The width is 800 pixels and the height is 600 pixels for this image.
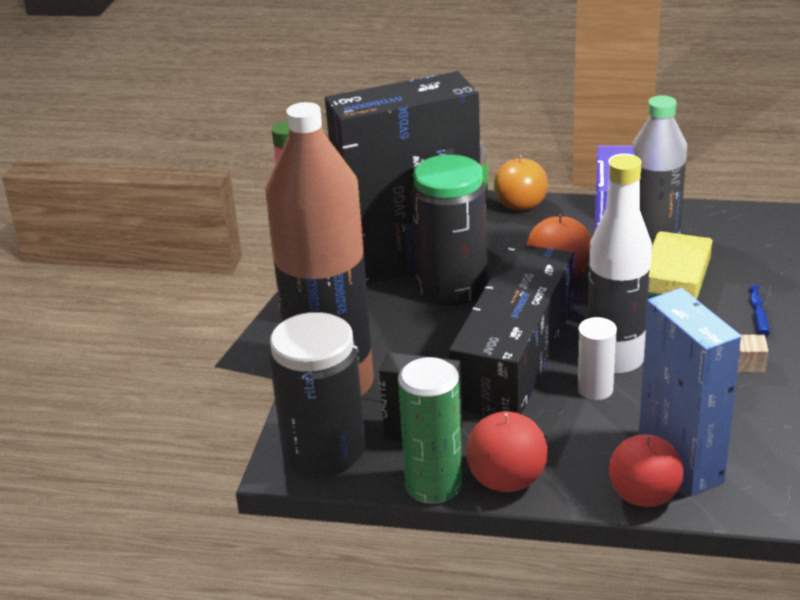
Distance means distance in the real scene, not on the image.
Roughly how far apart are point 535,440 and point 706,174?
2.079 metres

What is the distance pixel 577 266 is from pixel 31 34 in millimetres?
3070

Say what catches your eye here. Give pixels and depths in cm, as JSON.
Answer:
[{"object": "bottle", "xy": [661, 168], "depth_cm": 146.9}, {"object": "sponge", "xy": [678, 264], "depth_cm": 144.9}]

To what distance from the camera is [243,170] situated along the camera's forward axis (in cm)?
325.4

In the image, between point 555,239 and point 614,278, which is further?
point 555,239

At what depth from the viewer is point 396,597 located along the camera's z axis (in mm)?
2042

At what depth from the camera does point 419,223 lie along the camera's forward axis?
1.411 meters

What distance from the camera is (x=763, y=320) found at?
138.2cm

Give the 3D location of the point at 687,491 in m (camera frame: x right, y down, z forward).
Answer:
(0.264, 0.176, 1.187)

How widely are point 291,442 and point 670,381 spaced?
355 millimetres

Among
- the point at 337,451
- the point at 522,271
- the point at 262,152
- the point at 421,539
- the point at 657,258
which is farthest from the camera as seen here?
the point at 262,152

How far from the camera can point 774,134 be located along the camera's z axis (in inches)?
128.39

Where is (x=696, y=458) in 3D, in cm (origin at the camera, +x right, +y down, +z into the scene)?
(26.6, 14.2, 115.8)

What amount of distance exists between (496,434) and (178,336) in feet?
5.238

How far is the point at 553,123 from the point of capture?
3378 millimetres

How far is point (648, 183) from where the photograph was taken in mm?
1484

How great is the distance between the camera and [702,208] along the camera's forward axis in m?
1.606

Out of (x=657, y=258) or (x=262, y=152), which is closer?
(x=657, y=258)
